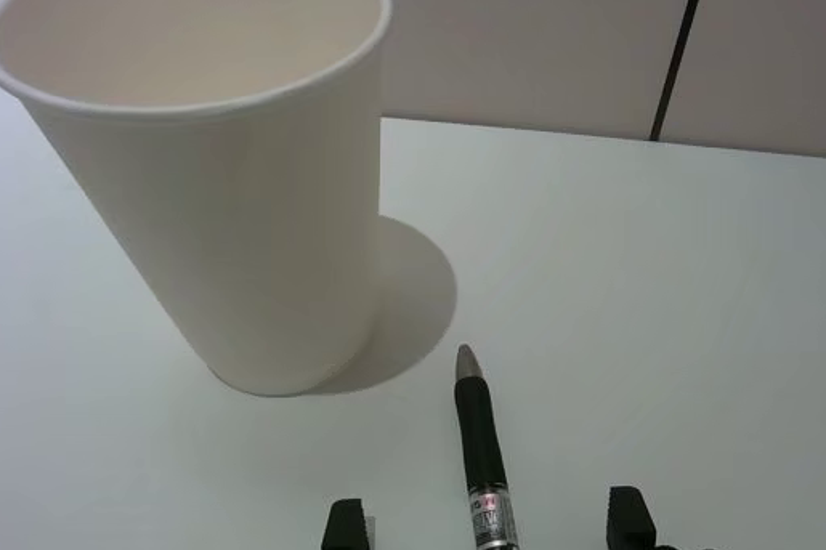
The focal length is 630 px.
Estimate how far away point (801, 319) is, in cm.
23.5
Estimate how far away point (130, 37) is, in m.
0.170
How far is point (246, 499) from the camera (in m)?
0.201
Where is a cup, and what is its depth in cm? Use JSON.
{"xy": [199, 77], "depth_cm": 18.7}
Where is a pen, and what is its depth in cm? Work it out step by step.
Location: (481, 454)
Endpoints: (469, 496), (507, 490)
Apparent size = √((507 - 469)² + (496 - 490)²) = 38 px
Physical size ≈ 1.1 cm
Distance from the camera = focal length × physical size / apparent size = 630 × 1.1 / 38 = 18.2 cm
